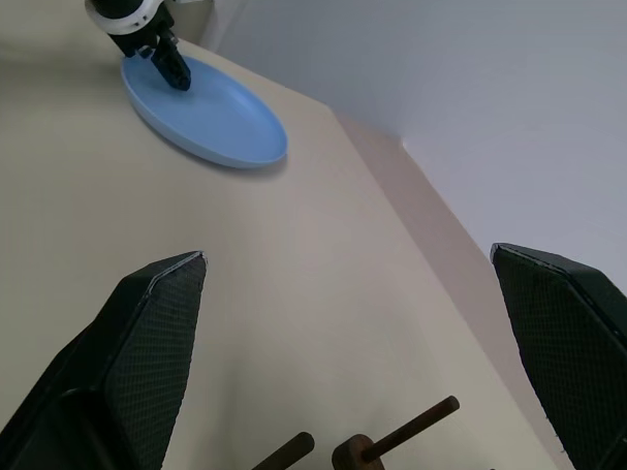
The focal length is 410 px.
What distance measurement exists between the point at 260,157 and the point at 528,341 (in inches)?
15.82

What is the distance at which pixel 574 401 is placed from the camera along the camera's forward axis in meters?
0.071

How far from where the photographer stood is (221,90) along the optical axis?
1.707 ft

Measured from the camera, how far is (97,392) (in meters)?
0.056

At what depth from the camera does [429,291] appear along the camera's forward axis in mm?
486

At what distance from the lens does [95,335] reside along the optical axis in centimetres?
6.3

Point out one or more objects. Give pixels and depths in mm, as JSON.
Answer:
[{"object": "blue plate", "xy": [205, 113], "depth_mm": 463}]

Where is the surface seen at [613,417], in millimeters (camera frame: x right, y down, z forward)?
(46, 28, 62)

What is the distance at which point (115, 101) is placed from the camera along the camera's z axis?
0.393 metres

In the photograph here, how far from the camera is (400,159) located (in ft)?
2.583

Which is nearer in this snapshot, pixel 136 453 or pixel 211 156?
pixel 136 453

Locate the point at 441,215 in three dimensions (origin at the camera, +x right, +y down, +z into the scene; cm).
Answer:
(22.1, -3.4, 70.3)

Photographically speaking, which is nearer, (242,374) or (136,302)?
(136,302)

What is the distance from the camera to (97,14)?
351 millimetres

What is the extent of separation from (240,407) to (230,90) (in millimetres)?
413

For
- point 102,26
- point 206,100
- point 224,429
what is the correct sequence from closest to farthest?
point 224,429, point 102,26, point 206,100

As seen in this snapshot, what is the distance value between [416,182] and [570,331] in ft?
2.293

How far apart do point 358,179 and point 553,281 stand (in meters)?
0.542
